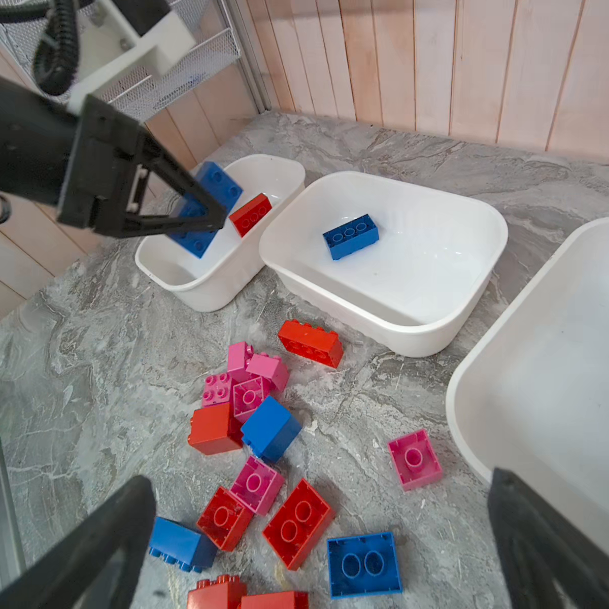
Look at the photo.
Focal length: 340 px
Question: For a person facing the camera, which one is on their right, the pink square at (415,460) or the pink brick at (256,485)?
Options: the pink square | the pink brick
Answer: the pink brick

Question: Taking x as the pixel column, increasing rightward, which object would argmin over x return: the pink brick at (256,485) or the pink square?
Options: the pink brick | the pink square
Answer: the pink brick

